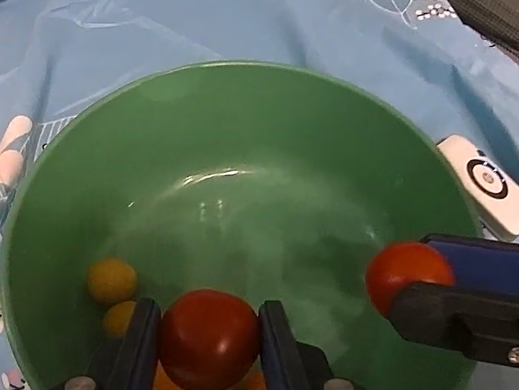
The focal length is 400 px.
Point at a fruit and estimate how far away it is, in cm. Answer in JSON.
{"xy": [112, 284], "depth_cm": 19.8}
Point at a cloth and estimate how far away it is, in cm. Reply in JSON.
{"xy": [347, 18], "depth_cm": 42.2}
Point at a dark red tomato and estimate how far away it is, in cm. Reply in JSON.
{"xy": [210, 331], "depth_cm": 10.6}
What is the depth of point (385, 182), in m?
0.209
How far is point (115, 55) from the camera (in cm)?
34.7
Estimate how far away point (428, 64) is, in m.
0.354
